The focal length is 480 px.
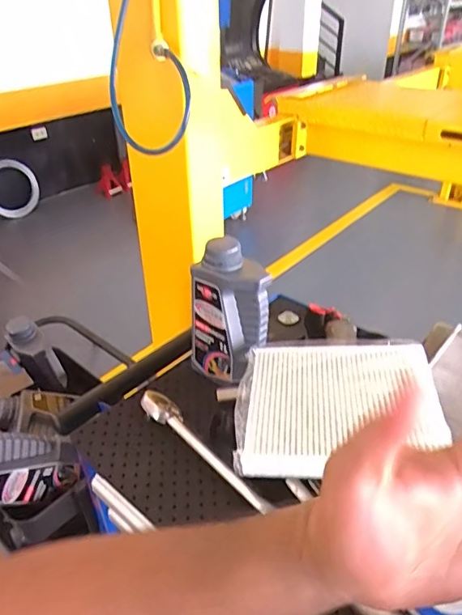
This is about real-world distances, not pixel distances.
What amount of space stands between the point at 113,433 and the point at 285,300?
384 millimetres

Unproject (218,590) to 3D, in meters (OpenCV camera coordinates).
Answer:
(-0.007, 0.148, 0.252)

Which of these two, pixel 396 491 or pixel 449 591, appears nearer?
pixel 396 491

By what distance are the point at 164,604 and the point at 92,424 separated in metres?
0.412

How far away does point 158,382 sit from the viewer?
700 millimetres

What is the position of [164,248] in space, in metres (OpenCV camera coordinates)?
(-0.256, -0.231, 1.872)

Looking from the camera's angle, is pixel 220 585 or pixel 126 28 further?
pixel 126 28

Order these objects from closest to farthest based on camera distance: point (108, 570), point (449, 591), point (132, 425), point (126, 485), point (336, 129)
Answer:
point (449, 591) < point (108, 570) < point (126, 485) < point (132, 425) < point (336, 129)

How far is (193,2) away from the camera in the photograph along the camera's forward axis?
910 millimetres

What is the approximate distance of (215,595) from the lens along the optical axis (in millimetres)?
252

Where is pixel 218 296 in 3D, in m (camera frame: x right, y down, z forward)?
(-0.016, -0.014, 0.630)

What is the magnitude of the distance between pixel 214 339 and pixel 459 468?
1.535 ft

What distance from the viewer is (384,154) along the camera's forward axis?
1.477 meters

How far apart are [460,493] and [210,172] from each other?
3.699ft

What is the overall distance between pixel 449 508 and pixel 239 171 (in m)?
1.244

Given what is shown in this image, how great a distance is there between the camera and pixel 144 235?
179.9 cm

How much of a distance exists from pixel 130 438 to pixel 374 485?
0.465 m

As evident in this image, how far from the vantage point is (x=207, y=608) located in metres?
0.252

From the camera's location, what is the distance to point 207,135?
3.825 feet

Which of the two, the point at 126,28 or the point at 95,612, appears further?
the point at 126,28

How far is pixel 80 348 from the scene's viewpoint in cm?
203.7

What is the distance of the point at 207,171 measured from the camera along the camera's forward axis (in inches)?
49.05

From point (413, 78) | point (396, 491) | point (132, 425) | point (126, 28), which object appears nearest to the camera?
point (396, 491)
